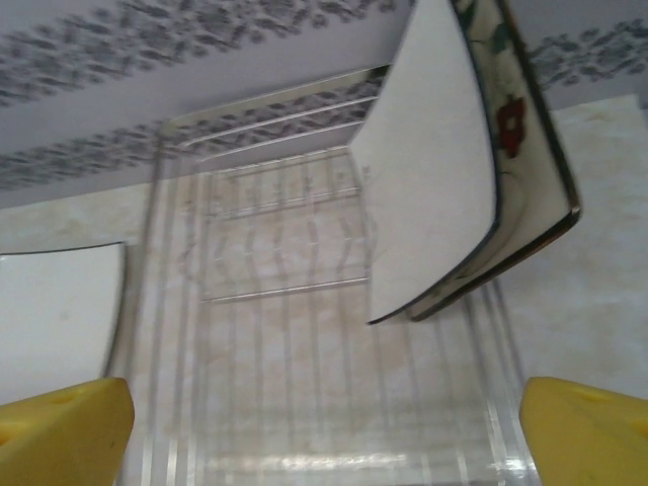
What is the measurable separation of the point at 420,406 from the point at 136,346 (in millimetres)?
333

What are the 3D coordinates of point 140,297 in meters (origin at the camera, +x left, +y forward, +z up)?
(0.232, 0.500, -0.063)

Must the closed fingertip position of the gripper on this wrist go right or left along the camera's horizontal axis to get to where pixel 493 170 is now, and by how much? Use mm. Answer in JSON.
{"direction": "right", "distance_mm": 89}

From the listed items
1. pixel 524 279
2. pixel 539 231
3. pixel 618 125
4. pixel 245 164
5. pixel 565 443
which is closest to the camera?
pixel 565 443

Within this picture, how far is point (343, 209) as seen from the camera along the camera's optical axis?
0.474m

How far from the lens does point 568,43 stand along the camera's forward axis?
0.373 m

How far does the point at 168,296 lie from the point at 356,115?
0.314 metres

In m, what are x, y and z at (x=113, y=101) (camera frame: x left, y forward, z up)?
(0.230, 0.431, 0.159)

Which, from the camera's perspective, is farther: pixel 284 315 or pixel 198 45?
pixel 284 315

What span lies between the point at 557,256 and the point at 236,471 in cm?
38.4

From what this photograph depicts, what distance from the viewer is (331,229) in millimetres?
468

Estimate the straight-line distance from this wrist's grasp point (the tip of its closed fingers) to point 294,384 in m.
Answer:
0.337

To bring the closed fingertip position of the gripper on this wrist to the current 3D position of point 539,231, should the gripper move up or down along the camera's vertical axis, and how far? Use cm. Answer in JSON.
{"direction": "up", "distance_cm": 4.4}

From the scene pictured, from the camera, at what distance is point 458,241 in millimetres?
248

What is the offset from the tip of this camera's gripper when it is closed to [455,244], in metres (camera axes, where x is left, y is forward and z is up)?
(-0.082, 0.157, 0.037)

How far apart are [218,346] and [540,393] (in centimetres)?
40.5

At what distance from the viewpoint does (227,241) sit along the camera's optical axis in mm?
498

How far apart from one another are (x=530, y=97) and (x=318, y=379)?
1.020ft

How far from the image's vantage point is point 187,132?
0.478 m

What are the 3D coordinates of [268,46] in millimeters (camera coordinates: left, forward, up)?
(52, 372, 189)

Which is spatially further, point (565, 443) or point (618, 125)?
point (618, 125)

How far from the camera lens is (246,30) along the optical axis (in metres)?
0.357

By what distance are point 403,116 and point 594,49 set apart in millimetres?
207

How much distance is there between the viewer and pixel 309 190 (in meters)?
0.495

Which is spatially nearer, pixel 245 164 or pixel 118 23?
pixel 118 23

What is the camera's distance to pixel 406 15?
1.137 ft

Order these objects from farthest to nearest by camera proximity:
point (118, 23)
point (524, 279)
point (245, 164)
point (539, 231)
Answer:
point (245, 164)
point (524, 279)
point (118, 23)
point (539, 231)
